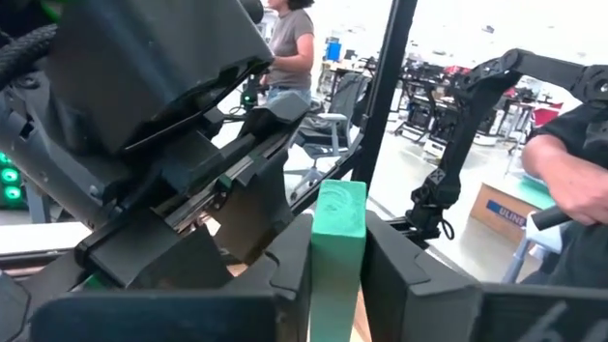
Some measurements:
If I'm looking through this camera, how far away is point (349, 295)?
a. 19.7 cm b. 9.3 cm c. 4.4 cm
b
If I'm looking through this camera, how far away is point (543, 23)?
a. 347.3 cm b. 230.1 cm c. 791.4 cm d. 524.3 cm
a
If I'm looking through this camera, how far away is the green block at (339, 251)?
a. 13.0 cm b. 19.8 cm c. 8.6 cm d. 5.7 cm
c
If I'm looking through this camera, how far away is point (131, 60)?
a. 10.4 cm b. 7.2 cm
a
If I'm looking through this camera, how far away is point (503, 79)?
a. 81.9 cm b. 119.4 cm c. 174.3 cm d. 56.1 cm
d
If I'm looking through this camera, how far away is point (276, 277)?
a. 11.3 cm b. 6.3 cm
b
